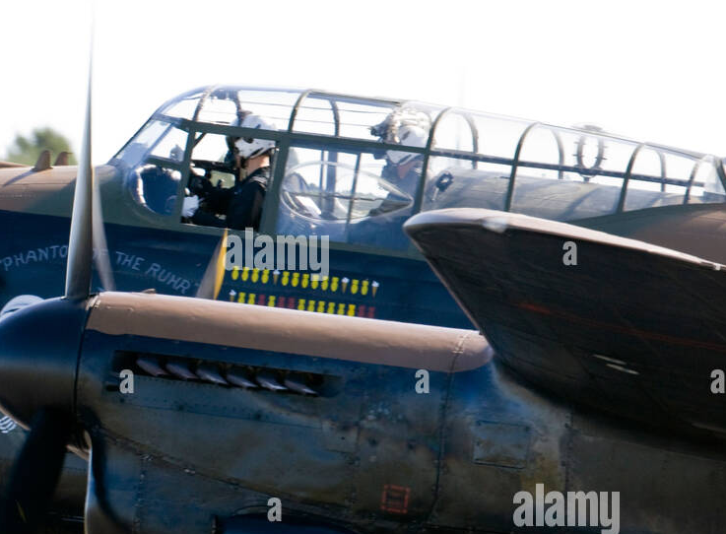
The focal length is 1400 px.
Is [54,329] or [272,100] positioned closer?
[54,329]

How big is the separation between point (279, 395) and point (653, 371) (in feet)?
7.79

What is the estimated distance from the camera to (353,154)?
1143 cm

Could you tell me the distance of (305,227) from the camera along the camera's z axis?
1133cm

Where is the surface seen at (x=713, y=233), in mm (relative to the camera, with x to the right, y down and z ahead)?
(2701, -260, 10981)

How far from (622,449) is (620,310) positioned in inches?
61.0

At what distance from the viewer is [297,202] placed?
1141cm

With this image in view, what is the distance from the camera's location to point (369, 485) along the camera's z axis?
29.3 feet

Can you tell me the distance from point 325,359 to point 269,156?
3.05m

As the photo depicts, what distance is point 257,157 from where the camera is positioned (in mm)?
11665

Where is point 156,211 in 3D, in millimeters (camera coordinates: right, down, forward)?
(-1723, -465, 11570)

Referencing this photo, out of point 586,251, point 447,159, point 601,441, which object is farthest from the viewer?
point 447,159

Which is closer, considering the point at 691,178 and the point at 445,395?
the point at 445,395

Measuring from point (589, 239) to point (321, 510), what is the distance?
2.95 metres

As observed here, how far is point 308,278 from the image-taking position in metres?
11.1

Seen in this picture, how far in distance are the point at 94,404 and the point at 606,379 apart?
3289 mm

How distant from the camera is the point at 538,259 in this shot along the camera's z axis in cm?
730

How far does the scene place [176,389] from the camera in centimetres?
908

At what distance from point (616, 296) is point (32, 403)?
12.9 feet

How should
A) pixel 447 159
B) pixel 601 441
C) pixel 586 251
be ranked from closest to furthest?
pixel 586 251 → pixel 601 441 → pixel 447 159

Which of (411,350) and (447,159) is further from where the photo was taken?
(447,159)

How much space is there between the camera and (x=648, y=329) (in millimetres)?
7842

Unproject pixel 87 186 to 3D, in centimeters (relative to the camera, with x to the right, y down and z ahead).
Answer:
(-195, -57, 980)
